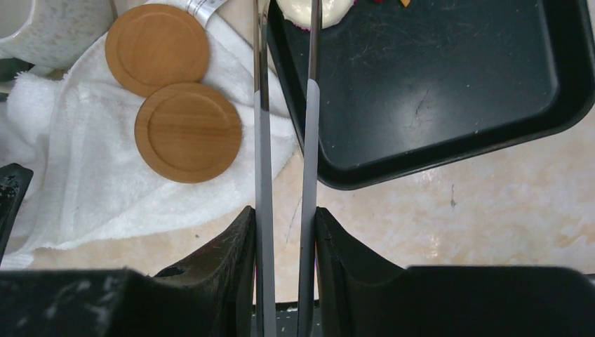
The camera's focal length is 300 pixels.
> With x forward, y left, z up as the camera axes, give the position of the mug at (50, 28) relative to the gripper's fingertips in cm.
(8.7, 19.0, 13.2)
